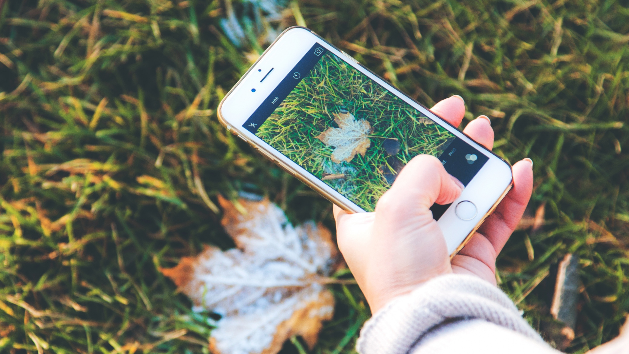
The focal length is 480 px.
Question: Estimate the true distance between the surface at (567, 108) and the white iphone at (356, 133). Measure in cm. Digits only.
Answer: 13.6

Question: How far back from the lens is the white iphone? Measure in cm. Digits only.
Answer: 23.3

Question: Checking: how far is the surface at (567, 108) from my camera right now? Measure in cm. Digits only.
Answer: 28.0

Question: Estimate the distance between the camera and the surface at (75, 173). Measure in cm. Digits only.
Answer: 28.3

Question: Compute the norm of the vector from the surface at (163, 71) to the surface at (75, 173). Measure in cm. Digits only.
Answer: 8.1

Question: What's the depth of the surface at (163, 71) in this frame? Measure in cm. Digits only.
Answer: 29.9

